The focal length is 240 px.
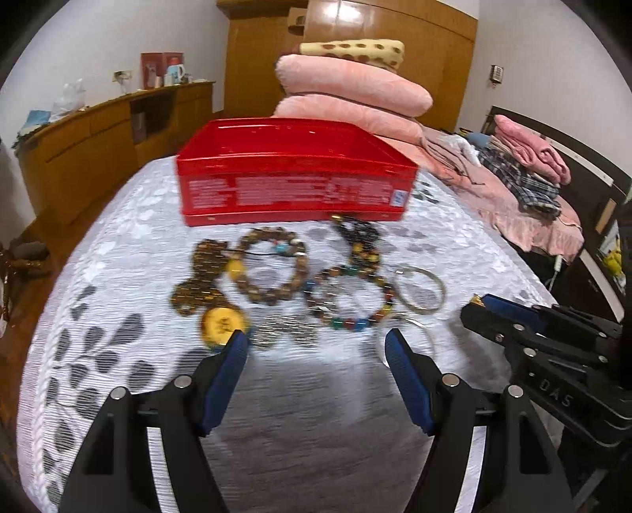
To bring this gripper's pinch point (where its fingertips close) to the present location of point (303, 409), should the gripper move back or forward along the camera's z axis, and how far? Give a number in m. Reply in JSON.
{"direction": "back", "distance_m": 0.018}

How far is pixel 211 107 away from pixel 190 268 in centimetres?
289.3

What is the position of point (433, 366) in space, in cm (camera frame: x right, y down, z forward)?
(4.4, 3.7, 7.9)

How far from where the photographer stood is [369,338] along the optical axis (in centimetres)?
15.1

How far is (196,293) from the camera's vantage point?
146 millimetres

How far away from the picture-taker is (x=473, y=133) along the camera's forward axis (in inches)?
62.69

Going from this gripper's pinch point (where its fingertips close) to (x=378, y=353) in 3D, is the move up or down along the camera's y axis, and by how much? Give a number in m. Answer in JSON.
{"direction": "down", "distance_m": 0.019}

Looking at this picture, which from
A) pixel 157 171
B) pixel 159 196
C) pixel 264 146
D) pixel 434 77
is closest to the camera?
pixel 159 196

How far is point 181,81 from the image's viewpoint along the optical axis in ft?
4.897

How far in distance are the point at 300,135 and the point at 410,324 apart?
35.9 cm

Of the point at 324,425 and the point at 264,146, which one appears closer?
the point at 324,425

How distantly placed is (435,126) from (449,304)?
11.864 feet

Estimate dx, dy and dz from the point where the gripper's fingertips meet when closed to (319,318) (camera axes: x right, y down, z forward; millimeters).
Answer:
(3, -2, 26)

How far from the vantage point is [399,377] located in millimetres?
88

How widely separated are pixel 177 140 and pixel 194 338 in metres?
2.333

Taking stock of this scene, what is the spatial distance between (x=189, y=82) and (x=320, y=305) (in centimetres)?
266.4

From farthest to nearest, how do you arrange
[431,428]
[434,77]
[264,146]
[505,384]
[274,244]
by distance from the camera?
[434,77] > [264,146] > [274,244] > [505,384] > [431,428]

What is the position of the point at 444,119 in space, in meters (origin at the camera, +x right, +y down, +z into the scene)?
(1.819, -2.119, 2.609)

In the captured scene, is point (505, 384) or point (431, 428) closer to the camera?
point (431, 428)

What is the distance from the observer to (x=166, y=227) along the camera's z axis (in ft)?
0.684

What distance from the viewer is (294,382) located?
0.405 feet

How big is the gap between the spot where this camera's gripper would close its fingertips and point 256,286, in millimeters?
55

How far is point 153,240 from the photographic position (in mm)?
191

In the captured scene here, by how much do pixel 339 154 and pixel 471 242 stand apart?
281 millimetres

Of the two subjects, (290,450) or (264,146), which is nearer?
(290,450)

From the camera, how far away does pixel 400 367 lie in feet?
0.290

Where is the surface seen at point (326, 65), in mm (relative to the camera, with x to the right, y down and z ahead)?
(40, -788, 697)
